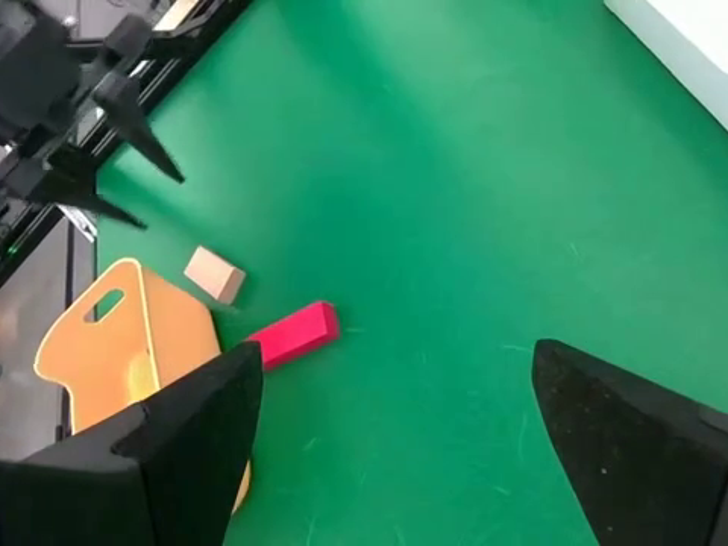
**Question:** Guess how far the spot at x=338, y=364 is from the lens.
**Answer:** 32.1 centimetres or so.

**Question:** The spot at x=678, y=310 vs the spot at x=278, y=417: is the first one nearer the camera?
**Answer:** Yep.

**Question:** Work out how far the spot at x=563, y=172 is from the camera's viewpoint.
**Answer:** 27.6 centimetres or so.

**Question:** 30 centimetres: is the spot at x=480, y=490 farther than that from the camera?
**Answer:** Nope.

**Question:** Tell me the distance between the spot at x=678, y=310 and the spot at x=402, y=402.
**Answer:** I'd say 14.7 centimetres.

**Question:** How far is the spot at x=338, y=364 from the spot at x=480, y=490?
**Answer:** 11.7 centimetres

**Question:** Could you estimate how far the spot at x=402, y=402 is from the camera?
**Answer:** Depth: 28.5 centimetres.

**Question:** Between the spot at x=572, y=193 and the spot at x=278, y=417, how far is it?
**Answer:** I get 23.4 centimetres.

